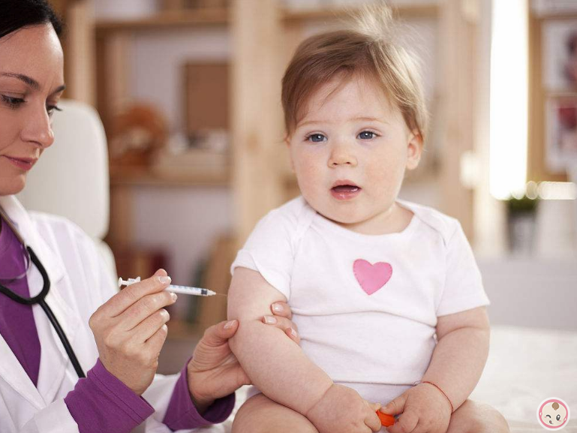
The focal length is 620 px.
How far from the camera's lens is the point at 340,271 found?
1027mm

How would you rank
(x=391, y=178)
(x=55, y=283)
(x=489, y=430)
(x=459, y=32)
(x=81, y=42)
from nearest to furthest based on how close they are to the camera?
(x=489, y=430) < (x=391, y=178) < (x=55, y=283) < (x=459, y=32) < (x=81, y=42)

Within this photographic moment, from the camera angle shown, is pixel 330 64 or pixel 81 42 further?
pixel 81 42

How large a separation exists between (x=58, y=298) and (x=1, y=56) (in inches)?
18.5

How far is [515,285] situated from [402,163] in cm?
168

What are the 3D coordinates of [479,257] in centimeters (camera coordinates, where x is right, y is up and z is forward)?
(80, -17, 260)

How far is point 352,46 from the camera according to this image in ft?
3.51

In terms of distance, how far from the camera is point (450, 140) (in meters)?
2.72

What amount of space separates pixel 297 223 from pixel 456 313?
0.31 m

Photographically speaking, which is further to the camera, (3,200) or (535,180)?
(535,180)

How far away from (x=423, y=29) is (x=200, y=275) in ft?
5.66

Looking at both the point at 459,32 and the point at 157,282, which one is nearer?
the point at 157,282

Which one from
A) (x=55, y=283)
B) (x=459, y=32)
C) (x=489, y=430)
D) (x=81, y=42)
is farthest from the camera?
(x=81, y=42)

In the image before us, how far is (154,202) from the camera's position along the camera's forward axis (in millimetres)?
3731

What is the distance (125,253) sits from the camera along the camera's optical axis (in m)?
3.39

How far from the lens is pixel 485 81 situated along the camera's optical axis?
10.1ft

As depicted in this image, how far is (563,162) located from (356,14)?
7.20ft

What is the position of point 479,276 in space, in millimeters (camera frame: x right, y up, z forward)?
(335, -105, 1088)

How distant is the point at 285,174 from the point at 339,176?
7.06ft

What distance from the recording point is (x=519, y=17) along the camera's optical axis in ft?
10.2

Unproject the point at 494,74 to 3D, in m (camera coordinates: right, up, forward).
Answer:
(1.04, 0.72, 3.15)

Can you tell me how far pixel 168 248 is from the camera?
370 centimetres

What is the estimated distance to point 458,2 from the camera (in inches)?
108
